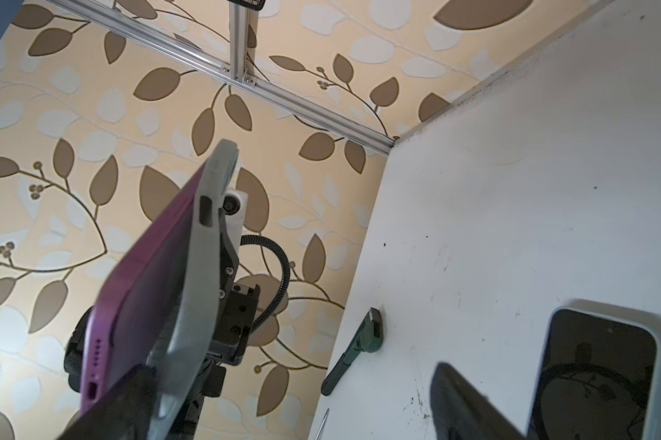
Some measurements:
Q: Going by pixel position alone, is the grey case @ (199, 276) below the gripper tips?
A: no
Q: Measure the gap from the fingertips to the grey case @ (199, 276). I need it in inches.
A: 1.7 inches
